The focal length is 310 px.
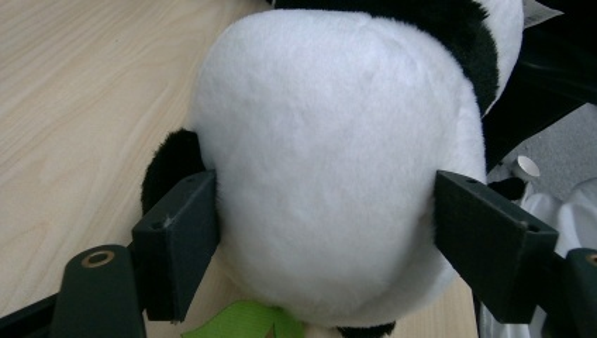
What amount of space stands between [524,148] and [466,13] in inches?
69.72

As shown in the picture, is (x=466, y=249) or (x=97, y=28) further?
(x=97, y=28)

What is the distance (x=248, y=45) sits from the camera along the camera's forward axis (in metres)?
0.086

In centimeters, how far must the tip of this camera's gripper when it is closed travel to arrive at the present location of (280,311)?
5.2

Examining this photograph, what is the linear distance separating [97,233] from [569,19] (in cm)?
57.6

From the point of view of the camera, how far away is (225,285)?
0.150 meters

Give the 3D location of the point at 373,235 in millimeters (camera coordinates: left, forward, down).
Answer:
(-21, 86, 19)

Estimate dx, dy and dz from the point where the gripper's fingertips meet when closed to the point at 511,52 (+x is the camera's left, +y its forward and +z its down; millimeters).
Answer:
(-92, 31, -63)

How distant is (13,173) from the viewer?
0.151 metres

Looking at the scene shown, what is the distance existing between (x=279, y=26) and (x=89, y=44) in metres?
0.191

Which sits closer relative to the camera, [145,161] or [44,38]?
[145,161]

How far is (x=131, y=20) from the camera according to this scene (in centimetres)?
23.5

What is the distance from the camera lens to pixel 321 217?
0.279 ft

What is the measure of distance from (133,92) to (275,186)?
161mm

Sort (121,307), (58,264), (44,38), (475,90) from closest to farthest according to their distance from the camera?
(121,307) → (475,90) → (58,264) → (44,38)

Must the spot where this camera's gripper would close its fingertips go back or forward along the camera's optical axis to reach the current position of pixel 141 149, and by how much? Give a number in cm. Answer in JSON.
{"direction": "forward", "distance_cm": 6.4}

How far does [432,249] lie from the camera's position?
0.312 ft

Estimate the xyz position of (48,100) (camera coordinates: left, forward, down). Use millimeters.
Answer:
(146, 178, -40)

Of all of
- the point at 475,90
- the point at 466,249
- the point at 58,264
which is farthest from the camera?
the point at 58,264

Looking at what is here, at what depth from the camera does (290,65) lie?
82 mm

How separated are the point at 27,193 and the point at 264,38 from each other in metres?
0.145

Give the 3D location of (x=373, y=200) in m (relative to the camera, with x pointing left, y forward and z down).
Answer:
(-0.021, 0.085, 0.009)

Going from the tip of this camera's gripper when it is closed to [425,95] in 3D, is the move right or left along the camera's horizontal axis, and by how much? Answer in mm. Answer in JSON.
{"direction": "right", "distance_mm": 26}

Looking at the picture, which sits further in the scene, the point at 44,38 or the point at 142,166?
the point at 44,38

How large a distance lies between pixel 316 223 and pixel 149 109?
0.516 ft

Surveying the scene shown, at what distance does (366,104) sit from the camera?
0.082 m

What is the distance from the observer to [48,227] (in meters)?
0.142
